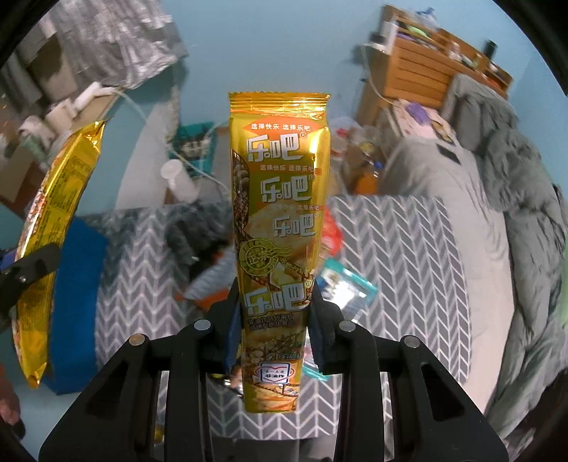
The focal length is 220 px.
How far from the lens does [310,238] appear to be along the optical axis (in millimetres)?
89

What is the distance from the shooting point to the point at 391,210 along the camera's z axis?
35.0cm

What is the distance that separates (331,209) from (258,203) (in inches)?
11.28

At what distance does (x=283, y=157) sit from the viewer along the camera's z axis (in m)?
0.08

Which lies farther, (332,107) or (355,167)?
(332,107)

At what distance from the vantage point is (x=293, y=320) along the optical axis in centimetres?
9.8

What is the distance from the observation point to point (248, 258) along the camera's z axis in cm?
9.1

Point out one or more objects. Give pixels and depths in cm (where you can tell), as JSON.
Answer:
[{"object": "clear teal-edged pack", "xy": [346, 288]}, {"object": "wooden shelf", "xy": [419, 68], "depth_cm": 69.3}, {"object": "grey duvet", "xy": [525, 199]}]

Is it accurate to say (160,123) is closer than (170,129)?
Yes

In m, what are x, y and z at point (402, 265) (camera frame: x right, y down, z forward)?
(0.209, 0.059, 0.311)

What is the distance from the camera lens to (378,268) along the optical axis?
12.27 inches

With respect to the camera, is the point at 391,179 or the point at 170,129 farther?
the point at 170,129

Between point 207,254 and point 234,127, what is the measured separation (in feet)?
0.76

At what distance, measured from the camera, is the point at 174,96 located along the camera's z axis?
930 millimetres

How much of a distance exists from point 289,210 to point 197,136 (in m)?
1.40

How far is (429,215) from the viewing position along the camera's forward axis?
345mm

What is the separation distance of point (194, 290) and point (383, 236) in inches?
11.74

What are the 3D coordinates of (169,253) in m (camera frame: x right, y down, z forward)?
(-0.171, 0.039, 0.328)
